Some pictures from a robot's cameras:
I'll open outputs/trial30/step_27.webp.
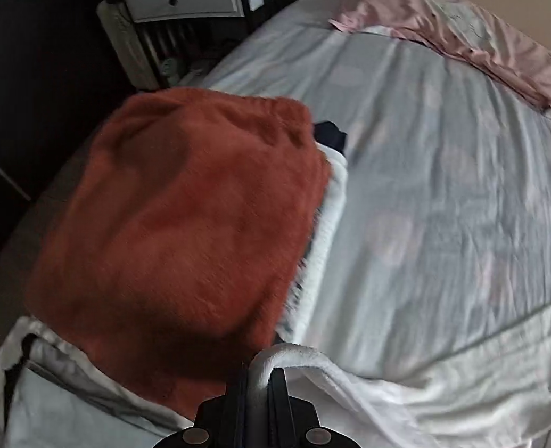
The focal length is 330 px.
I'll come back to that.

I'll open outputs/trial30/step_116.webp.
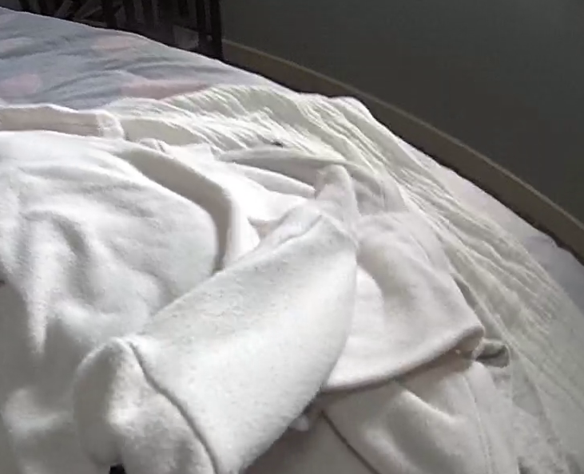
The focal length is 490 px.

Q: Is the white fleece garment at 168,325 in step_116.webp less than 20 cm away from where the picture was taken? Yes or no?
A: Yes
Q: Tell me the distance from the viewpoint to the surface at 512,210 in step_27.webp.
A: 39.3 cm
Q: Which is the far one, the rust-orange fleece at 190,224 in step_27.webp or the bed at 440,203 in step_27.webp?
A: The bed
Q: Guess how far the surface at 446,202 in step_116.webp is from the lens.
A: 36.2 cm
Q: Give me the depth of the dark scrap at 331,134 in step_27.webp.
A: 42.3 cm
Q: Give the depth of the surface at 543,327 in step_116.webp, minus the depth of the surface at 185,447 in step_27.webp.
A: 23.9 cm
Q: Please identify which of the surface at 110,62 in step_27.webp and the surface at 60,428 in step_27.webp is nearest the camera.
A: The surface at 60,428 in step_27.webp
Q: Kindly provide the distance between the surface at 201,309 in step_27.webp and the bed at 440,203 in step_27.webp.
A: 34.5 cm
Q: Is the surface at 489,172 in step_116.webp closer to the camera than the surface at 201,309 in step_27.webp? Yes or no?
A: No
